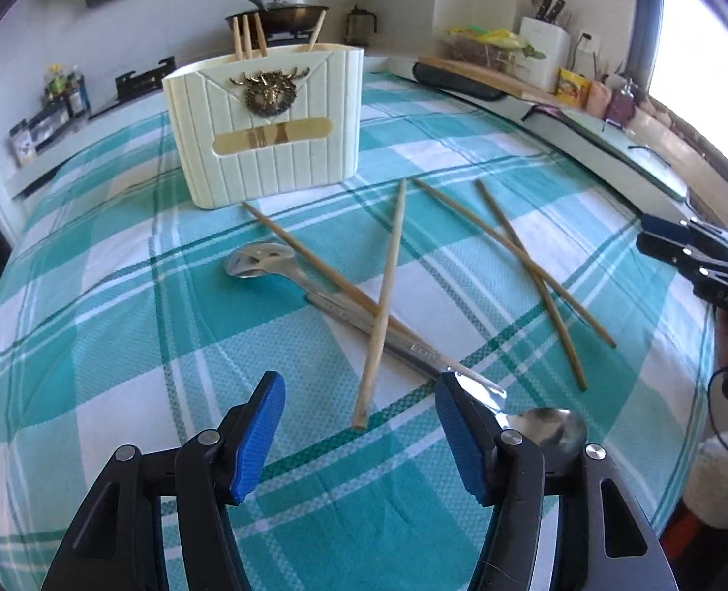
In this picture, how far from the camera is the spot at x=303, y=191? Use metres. Approximately 0.256 m
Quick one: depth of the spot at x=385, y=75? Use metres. Approximately 0.633 m
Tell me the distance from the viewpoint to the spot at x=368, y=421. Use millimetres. Approximately 137 mm
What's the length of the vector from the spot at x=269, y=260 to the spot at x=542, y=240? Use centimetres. Approximately 23.1 cm
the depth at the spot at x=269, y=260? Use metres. Approximately 0.186 m
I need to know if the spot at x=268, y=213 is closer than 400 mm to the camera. Yep
